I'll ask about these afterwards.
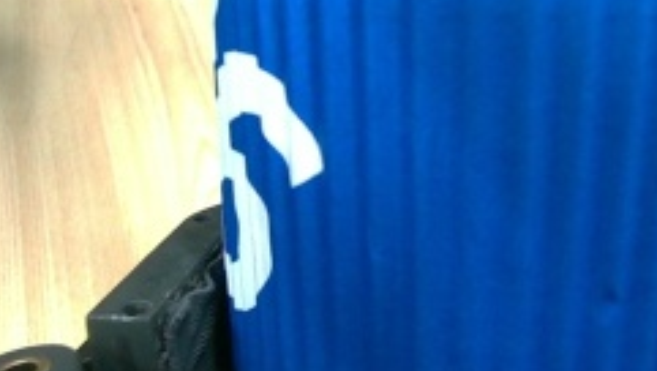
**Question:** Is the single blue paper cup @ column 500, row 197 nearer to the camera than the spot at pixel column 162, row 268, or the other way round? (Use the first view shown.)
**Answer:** the single blue paper cup @ column 500, row 197

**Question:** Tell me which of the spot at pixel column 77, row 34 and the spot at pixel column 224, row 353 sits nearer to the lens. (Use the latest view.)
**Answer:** the spot at pixel column 224, row 353

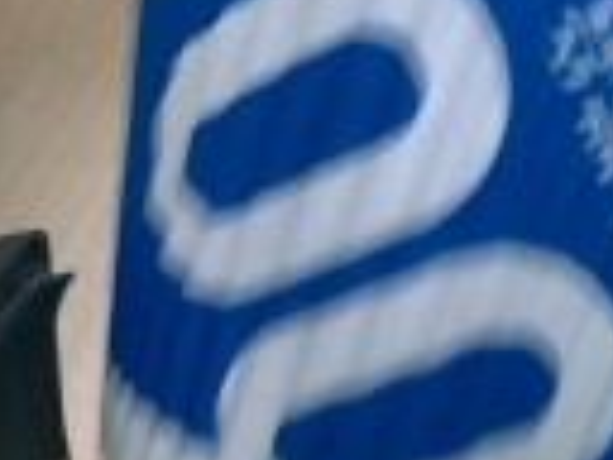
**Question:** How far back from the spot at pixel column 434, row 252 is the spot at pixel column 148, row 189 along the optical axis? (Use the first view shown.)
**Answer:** around 21.1 centimeters

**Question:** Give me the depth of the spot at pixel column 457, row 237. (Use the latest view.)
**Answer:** around 7.2 centimeters

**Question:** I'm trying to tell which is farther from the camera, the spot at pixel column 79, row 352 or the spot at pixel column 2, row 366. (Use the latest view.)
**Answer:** the spot at pixel column 79, row 352

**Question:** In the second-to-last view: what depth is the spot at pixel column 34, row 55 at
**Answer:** around 32.3 centimeters

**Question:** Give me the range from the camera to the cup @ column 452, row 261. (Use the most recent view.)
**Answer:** around 7.3 centimeters

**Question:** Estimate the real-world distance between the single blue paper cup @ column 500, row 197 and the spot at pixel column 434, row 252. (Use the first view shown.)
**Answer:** around 0.7 centimeters

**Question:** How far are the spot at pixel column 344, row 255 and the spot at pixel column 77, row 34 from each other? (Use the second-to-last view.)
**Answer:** around 32.2 centimeters

